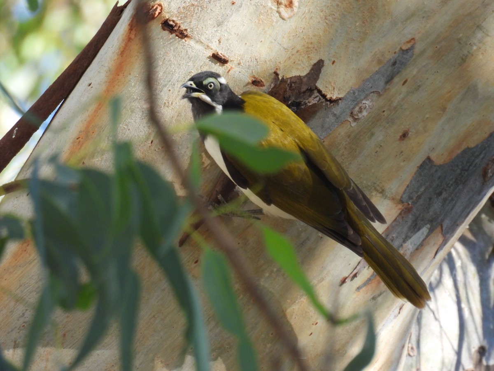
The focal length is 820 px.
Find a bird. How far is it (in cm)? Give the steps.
Position in the image: (304, 181)
Endpoints: (192, 76), (429, 298)
Apparent span = sqrt((429 - 192)**2 + (298 - 76)**2) = 325 px
True span ~ 26.8 cm
Depth = focal length * true span / apparent span = 820 * 26.8 / 325 = 67.6 cm
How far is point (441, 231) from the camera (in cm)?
68.4
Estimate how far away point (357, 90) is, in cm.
64.5
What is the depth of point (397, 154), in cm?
65.3
